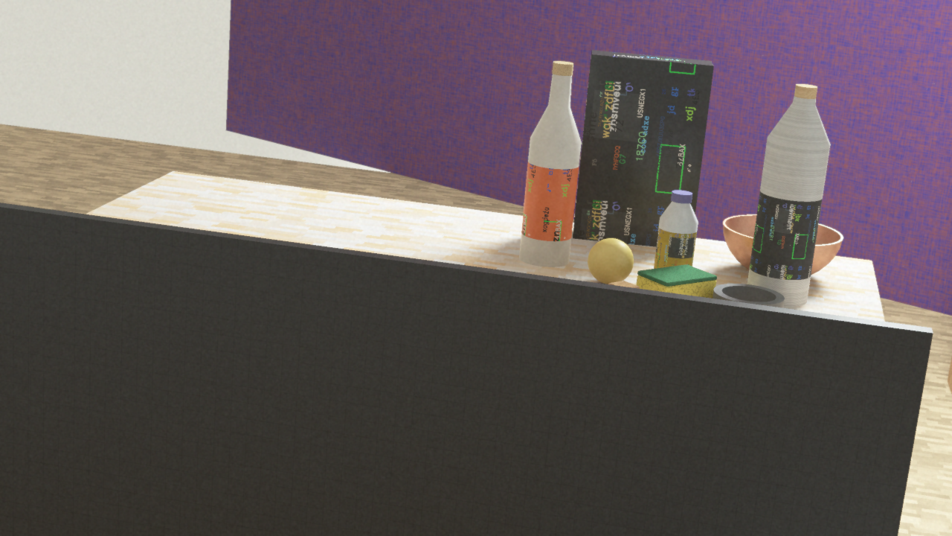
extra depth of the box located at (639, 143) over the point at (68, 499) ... 0.40m
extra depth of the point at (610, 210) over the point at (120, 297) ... 0.52m
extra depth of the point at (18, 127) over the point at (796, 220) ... 5.22m
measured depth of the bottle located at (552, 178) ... 2.20m
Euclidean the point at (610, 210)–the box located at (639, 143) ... 0.12m
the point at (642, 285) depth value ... 2.11m
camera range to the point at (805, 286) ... 2.15m
